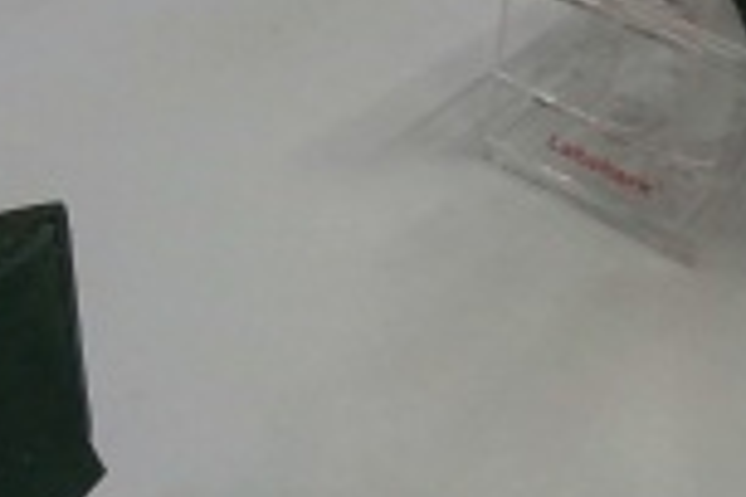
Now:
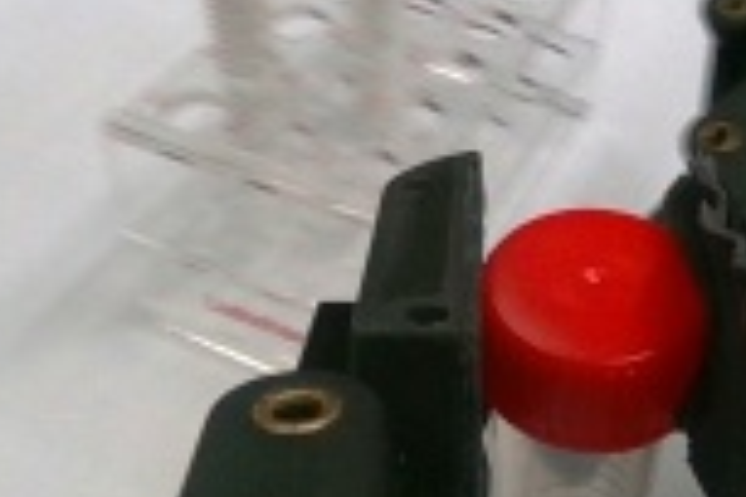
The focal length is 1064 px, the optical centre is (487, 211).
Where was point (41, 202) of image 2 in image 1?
[388, 53]
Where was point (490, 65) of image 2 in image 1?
out of view
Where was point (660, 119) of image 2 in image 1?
out of view
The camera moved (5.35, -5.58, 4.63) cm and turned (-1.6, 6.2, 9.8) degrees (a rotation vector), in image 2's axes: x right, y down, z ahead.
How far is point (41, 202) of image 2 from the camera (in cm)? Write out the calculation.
In image 1: (388, 53)
Lens distortion: small
Without the rotation = (388, 53) rotated by (1.6, -6.2, -9.8) degrees = (241, 49)
Disparity in x = 241 - 41 = 200 px
Pixels from centre = 241 - 487 = -246 px
Depth = (focal length * move right - pixels from centre * move ahead) / disparity = (1064 * 5.35 - (-246) * 4.63) / 200 = (5692.4 - (-1138.98)) / 200 = 6831.38 / 200 = 34.2 cm
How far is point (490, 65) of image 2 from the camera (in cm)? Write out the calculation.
In image 1: out of view, so can't triangulate
Estimated depth ~ 28.9 cm
